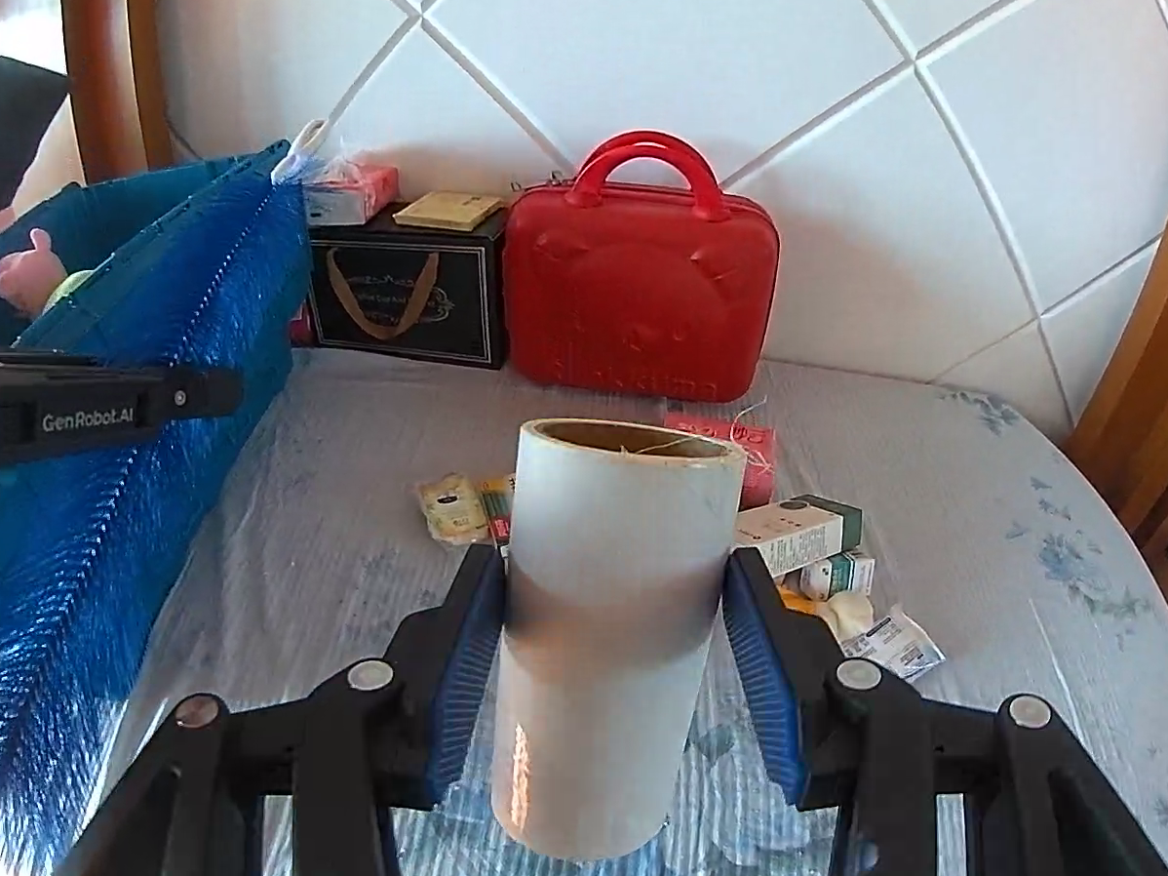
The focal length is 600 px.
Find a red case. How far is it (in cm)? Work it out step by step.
Location: (644, 291)
Edges: (505, 247), (775, 277)
Size in the image = sqrt((775 - 505)**2 + (277 - 247)**2) = 272 px
Actual size ~ 29.1 cm
Depth = focal length * actual size / size in the image = 600 * 29.1 / 272 = 64.2 cm
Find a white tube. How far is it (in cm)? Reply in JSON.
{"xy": [622, 515], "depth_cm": 10.1}
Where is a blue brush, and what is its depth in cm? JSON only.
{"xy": [130, 533], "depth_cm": 34.3}
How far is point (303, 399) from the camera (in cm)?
69.5
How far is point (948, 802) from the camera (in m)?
0.344
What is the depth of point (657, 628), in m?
0.103
